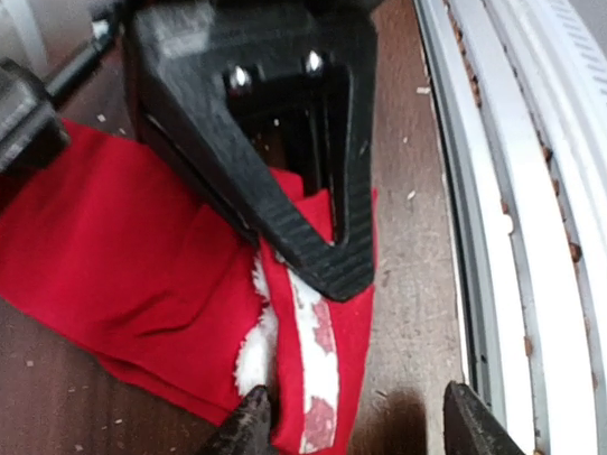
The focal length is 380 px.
Operator: On which side of the aluminium rail at pixel (514, 211), right or left as the camera sees it, should a brace go so it doesn't tip when the gripper pulls it sideways?
Robot: left
Operator: Viewed from the camera, which direction does the red sock at pixel (123, 254) move if it trades places with the aluminium rail at pixel (514, 211): left or right?
Robot: right
